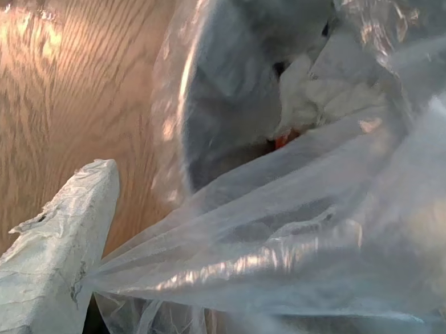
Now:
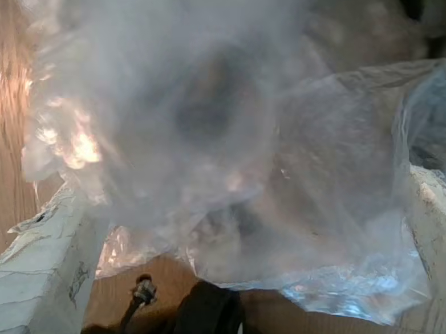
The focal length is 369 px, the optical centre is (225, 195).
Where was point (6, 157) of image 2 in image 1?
out of view
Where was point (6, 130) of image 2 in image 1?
out of view
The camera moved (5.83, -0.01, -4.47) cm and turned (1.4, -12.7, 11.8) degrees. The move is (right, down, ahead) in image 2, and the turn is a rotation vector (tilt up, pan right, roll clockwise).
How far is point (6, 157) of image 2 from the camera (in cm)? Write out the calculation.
In image 1: out of view, so can't triangulate
Depth by eye: about 65.1 cm
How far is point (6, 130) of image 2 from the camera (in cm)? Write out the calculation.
In image 1: out of view, so can't triangulate
Depth by eye: about 63.0 cm
